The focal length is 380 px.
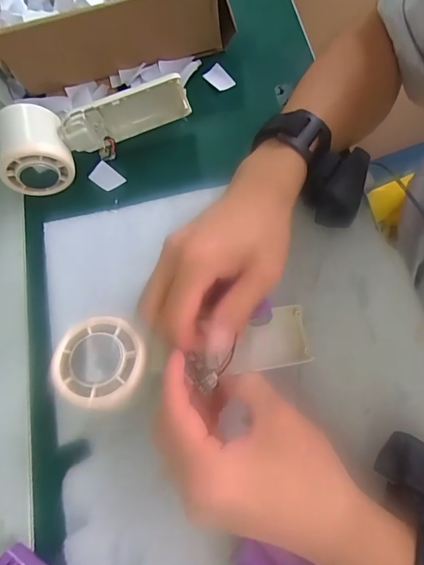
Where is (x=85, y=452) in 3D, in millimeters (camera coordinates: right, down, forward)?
(-85, 117, 278)

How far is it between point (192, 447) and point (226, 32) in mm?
380

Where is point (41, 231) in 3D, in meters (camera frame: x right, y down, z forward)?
(-0.138, -0.042, 0.335)

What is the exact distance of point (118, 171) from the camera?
36.1 centimetres

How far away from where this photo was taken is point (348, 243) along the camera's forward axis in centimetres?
30.1

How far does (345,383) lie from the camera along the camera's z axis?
27.0cm

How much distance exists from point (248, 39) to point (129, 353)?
1.109 feet

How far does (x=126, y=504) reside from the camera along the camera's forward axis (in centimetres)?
26.3

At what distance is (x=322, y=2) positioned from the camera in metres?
0.623

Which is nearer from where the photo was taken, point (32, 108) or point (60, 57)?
point (32, 108)

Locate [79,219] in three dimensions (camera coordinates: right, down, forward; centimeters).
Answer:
(-10.8, -5.3, 33.5)

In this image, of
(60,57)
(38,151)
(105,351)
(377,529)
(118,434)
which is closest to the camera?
(377,529)

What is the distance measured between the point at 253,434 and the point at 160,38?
35.8cm

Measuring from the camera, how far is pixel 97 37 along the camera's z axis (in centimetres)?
35.2

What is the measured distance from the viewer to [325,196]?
0.883 ft

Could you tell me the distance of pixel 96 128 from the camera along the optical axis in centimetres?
34.5

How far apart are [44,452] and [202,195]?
0.747 feet

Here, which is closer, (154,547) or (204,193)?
(154,547)

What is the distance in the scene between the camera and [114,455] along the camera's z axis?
27.3 centimetres

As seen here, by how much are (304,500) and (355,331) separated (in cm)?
13.3

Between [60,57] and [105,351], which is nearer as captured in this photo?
[105,351]

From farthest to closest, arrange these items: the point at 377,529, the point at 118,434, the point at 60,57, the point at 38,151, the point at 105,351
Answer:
the point at 60,57 > the point at 38,151 > the point at 118,434 > the point at 105,351 > the point at 377,529

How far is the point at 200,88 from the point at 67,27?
0.120 meters
